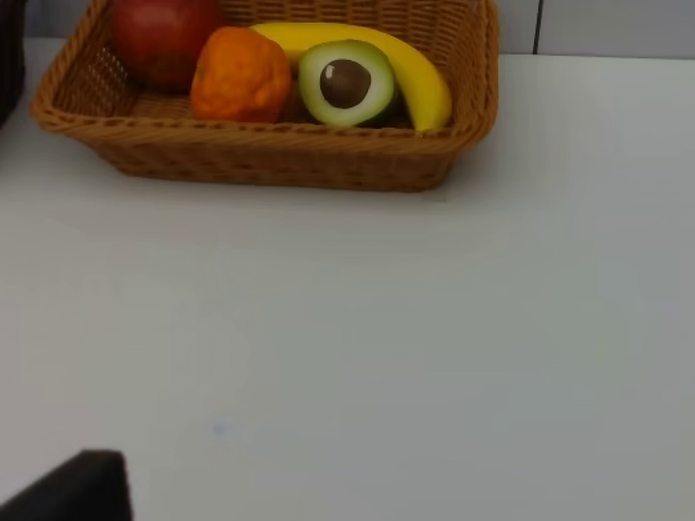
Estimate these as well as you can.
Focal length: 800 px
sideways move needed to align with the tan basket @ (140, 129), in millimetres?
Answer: left: 176
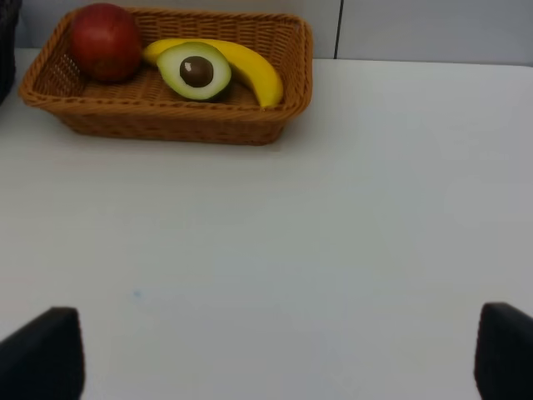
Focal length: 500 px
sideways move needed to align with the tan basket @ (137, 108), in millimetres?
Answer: left: 126
